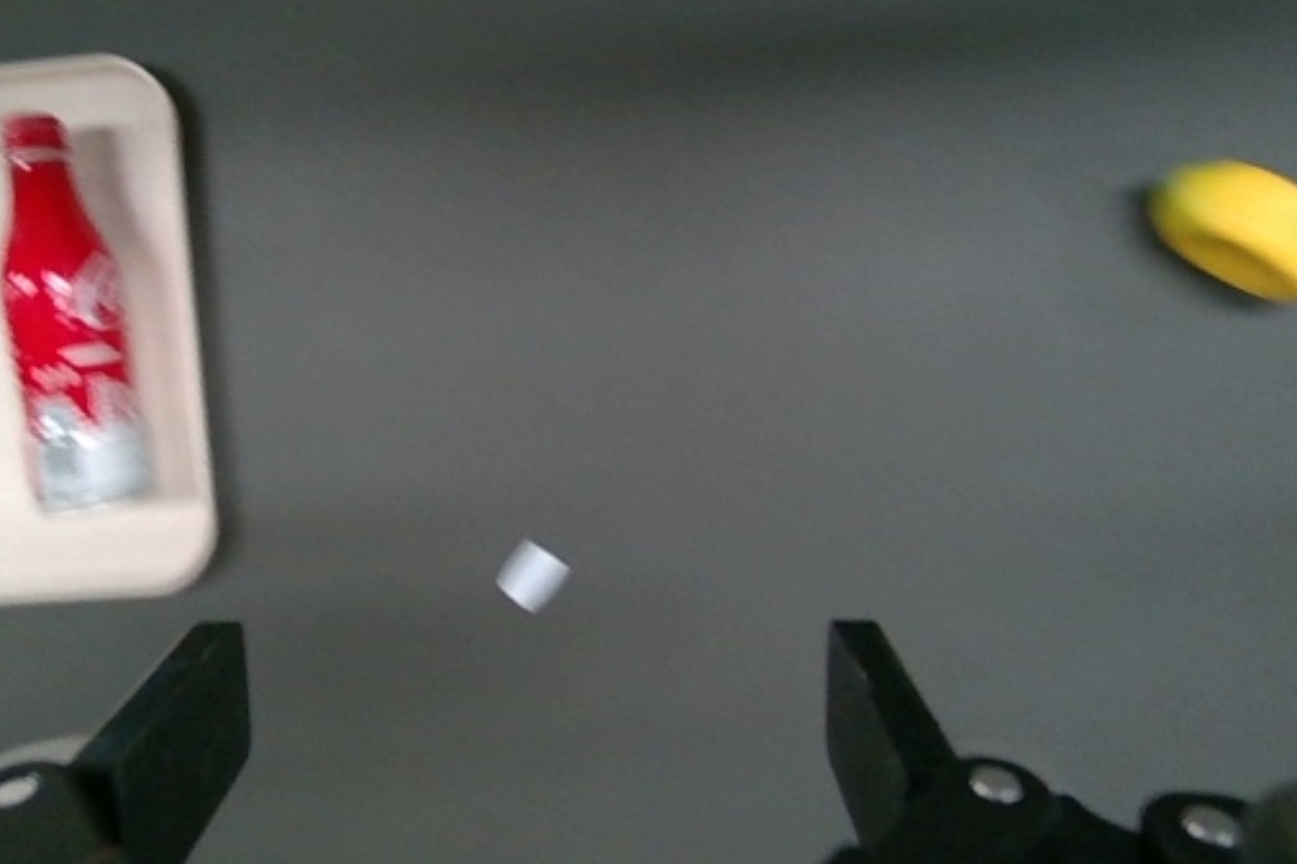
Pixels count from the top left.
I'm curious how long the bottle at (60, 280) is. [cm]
Roughly 19 centimetres.

